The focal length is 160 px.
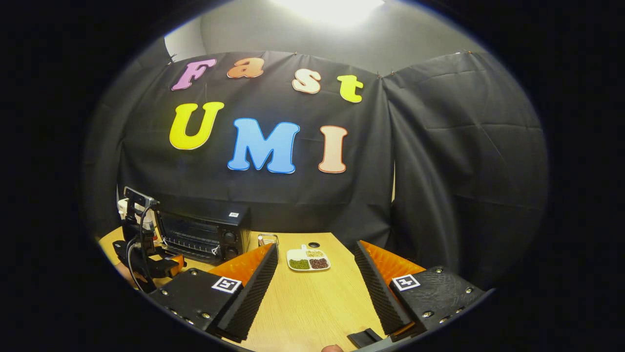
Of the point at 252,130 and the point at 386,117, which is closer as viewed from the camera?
the point at 252,130

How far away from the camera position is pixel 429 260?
0.553 metres

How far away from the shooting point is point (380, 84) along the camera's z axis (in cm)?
91.8

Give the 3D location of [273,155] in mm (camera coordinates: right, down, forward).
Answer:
(-202, -137, 739)

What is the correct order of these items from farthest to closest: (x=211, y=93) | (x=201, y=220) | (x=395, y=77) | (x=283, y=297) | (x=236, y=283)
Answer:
(x=395, y=77) → (x=211, y=93) → (x=201, y=220) → (x=283, y=297) → (x=236, y=283)

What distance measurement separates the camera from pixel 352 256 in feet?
1.779

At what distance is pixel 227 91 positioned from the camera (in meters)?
0.644

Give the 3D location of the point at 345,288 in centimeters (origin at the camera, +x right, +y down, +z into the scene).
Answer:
(9.0, 35.6, 34.7)

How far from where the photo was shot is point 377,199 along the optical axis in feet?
2.776

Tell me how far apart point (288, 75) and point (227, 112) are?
44.2cm

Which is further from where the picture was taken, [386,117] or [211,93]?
[386,117]

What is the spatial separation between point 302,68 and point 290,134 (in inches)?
22.14

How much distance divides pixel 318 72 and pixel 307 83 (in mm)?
165

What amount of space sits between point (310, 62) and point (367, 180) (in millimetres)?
981

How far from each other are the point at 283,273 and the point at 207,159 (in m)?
0.672

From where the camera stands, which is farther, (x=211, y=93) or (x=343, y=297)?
(x=211, y=93)

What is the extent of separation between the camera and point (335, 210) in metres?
0.830

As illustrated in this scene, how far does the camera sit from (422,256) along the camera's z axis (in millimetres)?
596

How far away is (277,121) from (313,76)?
0.451m

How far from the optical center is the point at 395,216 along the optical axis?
0.809 m

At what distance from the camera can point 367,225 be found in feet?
2.740

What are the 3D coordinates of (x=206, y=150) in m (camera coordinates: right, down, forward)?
(-0.546, -0.166, 0.642)

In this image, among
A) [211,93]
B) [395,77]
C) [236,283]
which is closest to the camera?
[236,283]
